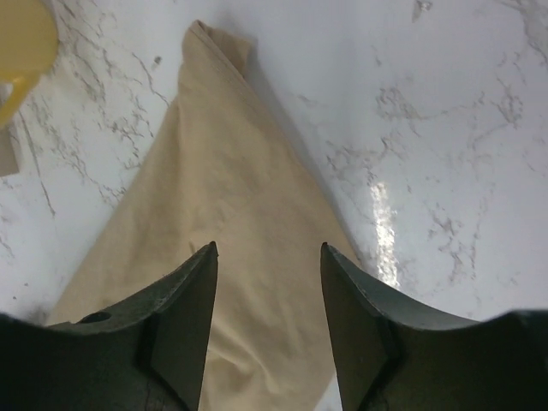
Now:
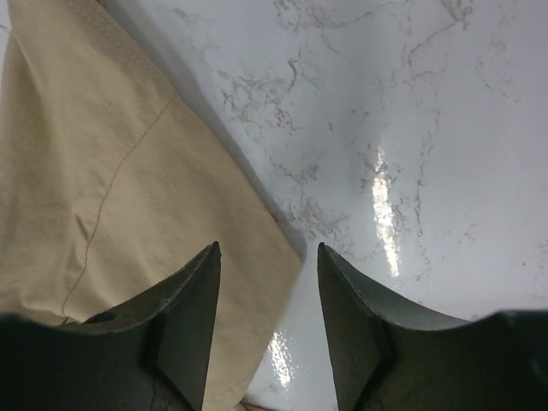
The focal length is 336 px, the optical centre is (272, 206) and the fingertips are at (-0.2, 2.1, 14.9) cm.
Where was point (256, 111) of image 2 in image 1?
[351, 173]
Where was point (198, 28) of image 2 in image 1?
[315, 110]
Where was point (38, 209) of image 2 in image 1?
[160, 235]
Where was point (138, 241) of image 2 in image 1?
[243, 268]
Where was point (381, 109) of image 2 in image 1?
[449, 178]
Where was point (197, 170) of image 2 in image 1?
[303, 214]
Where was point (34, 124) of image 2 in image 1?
[173, 169]
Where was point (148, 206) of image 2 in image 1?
[259, 240]
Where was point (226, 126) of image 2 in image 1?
[326, 182]
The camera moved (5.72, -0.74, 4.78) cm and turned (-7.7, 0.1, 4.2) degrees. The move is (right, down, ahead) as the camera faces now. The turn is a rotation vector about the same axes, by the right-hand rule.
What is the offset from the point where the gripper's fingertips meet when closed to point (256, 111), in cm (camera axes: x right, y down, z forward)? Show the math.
Match in image 1: (351, 173)
Lens distortion: small
Corrected for the turn = (351, 173) rotated by (7.7, -0.1, -4.2) degrees = (348, 121)
Parallax in x = 348 − 256 = 92 px
Pixels from centre = 348 − 272 = 76 px
Depth = (focal length × move right − pixels from centre × move ahead) / parallax = (336 × 5.72 − 76 × 4.78) / 92 = (1921.92 − 363.28) / 92 = 1558.64 / 92 = 16.9 cm
Right of the camera = (x − centre x) × depth / focal length = (256 − 272) × 16.9 / 336 = -0.8 cm
Down from the camera = (y − centre y) × depth / focal length = (111 − 206) × 16.9 / 336 = -4.8 cm
Offset = (right, down, depth) − fingertips = (-0.8, -4.8, 16.9) − (-0.2, 2.1, 14.9) = (-0.6, -6.9, 2.0) cm
Is that point where the fingertips would close? no
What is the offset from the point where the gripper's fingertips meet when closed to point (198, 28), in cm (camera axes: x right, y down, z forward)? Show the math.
Match in image 1: (315, 110)
Lens distortion: small
Corrected for the turn = (315, 110) rotated by (7.7, -0.1, -4.2) degrees = (307, 56)
Parallax in x = 307 − 198 = 109 px
Pixels from centre = 307 − 272 = 35 px
Depth = (focal length × move right − pixels from centre × move ahead) / parallax = (336 × 5.72 − 35 × 4.78) / 109 = (1921.92 − 167.3) / 109 = 1754.62 / 109 = 16.1 cm
Right of the camera = (x − centre x) × depth / focal length = (198 − 272) × 16.1 / 336 = -3.5 cm
Down from the camera = (y − centre y) × depth / focal length = (28 − 206) × 16.1 / 336 = -8.5 cm
Offset = (right, down, depth) − fingertips = (-3.5, -8.5, 16.1) − (-0.2, 2.1, 14.9) = (-3.3, -10.6, 1.2) cm
Is that point where the fingertips would close? no
